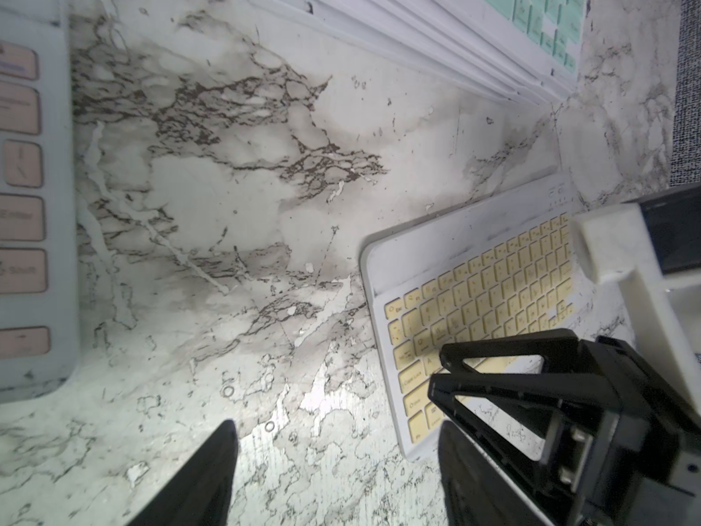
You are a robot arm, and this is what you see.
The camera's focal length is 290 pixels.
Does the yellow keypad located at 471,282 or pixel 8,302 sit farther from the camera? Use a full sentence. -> In this photo, of the yellow keypad located at 471,282 and pixel 8,302, the more distant one is the yellow keypad located at 471,282.
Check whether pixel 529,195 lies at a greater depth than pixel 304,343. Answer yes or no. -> yes
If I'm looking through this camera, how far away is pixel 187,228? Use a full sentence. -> From where the picture was taken, pixel 187,228 is about 12.2 cm away.
